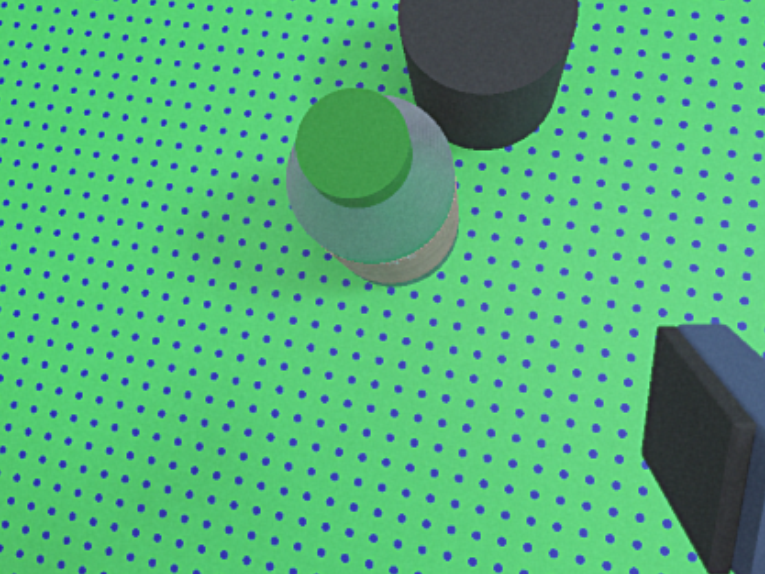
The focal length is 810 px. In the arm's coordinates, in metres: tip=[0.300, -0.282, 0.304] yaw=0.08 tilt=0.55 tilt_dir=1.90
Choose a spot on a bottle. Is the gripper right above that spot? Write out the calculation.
Bottle: pixel (375, 186)
Going straight down, the gripper lands at: (403, 379)
Error right in the picture: about 0.003 m
Error up in the picture: about 0.049 m
Picture right, in the arm's axes = (cos(yaw), sin(yaw)) = (cos(0.08), sin(0.08)) = (0.997, 0.080)
Picture up, in the arm's axes = (-sin(yaw), cos(yaw)) = (-0.080, 0.997)
Move = error right * picture right + error up * picture up = 0.003 * (0.997, 0.080) + 0.049 * (-0.080, 0.997) = (-0.001, 0.049) m
New position = tip + move = (0.300, -0.282) + (-0.001, 0.049) = (0.299, -0.233) m
Distance to move = sqrt((-0.001)^2 + 0.049^2) = 0.049 m
Lined up (within 0.02 m)? 0.049 >= 0.02, so no
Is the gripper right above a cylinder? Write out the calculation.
Cylinder: pixel (487, 35)
Going straight down, the gripper lands at: (403, 379)
Error right in the picture: about 0.035 m
Error up in the picture: about 0.109 m
Picture right, in the arm's axes = (cos(yaw), sin(yaw)) = (cos(0.08), sin(0.08)) = (0.997, 0.080)
Picture up, in the arm's axes = (-sin(yaw), cos(yaw)) = (-0.080, 0.997)
Move = error right * picture right + error up * picture up = 0.035 * (0.997, 0.080) + 0.109 * (-0.080, 0.997) = (0.026, 0.111) m
New position = tip + move = (0.300, -0.282) + (0.026, 0.111) = (0.326, -0.171) m
Distance to move = sqrt(0.026^2 + 0.111^2) = 0.114 m
Lined up (within 0.02 m)? 0.114 >= 0.02, so no
